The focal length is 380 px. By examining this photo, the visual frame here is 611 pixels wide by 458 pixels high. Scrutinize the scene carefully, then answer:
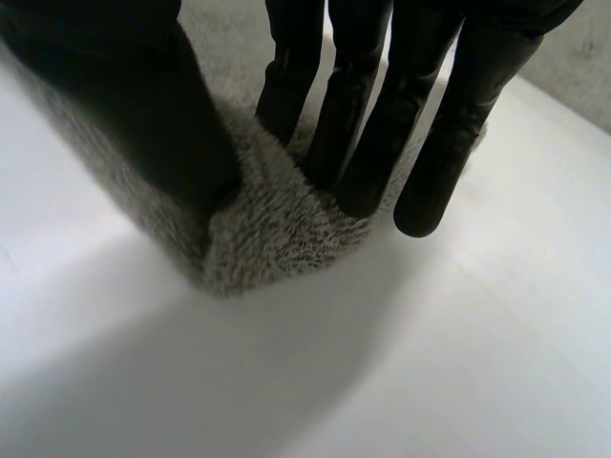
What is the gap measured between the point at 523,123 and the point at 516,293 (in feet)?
0.922

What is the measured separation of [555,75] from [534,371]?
0.590m

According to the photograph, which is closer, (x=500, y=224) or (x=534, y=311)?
(x=534, y=311)

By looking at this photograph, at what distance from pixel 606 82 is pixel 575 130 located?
155 mm

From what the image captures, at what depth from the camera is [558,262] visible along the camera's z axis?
0.218 metres

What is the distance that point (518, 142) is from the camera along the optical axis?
341 mm

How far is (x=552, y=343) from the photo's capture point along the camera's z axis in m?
0.168

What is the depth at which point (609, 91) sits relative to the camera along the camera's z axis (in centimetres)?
53.6

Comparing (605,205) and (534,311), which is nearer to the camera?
(534,311)

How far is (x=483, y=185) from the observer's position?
25.0 cm

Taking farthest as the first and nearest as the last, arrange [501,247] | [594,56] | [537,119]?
1. [594,56]
2. [537,119]
3. [501,247]

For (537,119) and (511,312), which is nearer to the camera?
(511,312)

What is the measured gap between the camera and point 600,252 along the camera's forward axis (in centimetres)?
24.8

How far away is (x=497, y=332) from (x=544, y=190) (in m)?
0.177

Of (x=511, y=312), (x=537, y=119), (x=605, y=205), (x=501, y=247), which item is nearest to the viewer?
(x=511, y=312)

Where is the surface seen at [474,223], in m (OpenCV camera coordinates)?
(0.097, -0.001, 0.212)

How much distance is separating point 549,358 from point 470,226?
0.248 ft

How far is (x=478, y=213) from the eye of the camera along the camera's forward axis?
0.223m

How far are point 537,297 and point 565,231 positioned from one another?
92 mm

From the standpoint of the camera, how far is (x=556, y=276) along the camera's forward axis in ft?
0.681

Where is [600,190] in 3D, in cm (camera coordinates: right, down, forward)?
(27.1, -3.2, 33.7)

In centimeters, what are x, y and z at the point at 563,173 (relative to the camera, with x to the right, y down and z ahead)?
(23.1, -4.7, 32.9)

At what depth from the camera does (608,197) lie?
1.092ft
